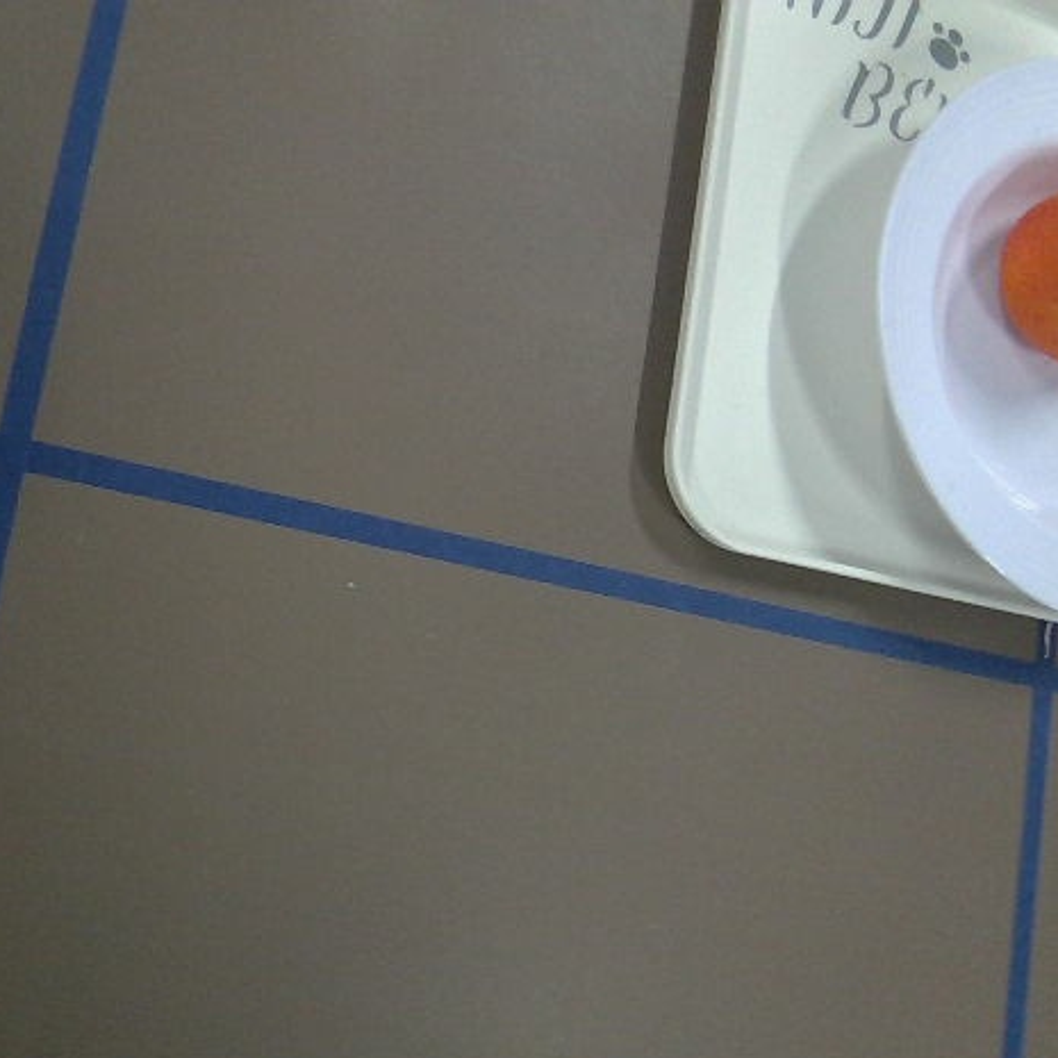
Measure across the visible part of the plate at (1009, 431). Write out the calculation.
Actual size ≈ 18.6 cm
Edges: (997, 73), (997, 569)
Size in the image = 569 − 73 = 496 px
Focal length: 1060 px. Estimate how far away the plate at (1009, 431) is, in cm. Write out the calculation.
Distance = focal length × actual size ÷ size in the image = 1060 × 18.6 ÷ 496 = 39.8 cm
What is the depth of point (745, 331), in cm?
39.5
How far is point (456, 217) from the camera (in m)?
0.371
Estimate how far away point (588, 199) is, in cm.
38.4
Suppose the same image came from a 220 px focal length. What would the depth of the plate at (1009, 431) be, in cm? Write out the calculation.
Distance = focal length × actual size ÷ size in the image = 220 × 18.6 ÷ 496 = 8.3 cm
